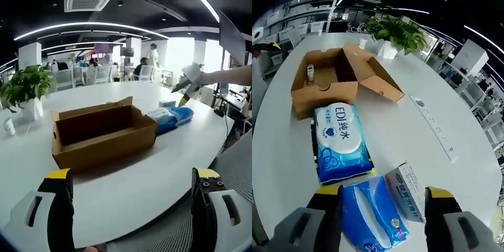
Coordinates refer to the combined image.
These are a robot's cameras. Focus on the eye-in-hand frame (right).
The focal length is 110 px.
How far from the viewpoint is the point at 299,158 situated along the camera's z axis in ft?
0.606

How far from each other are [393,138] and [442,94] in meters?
0.496

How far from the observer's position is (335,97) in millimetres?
235

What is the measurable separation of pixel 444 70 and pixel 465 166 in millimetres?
4481

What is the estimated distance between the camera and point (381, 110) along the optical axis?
327 millimetres

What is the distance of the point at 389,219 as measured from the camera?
12.1 centimetres

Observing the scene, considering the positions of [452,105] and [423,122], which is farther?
[452,105]

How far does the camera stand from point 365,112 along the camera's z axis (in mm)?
304

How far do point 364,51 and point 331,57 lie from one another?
14.8 centimetres

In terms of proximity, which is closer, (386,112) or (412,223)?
(412,223)

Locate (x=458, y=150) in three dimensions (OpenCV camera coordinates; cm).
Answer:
(30.2, 8.6, 32.9)

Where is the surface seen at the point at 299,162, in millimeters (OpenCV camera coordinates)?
(-165, 71, 181)

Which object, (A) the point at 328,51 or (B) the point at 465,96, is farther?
(B) the point at 465,96

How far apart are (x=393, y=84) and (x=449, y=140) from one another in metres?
0.285

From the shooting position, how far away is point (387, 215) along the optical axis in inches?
4.90

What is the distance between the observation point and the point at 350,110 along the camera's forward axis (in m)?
0.214

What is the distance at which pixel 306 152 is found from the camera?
0.649ft
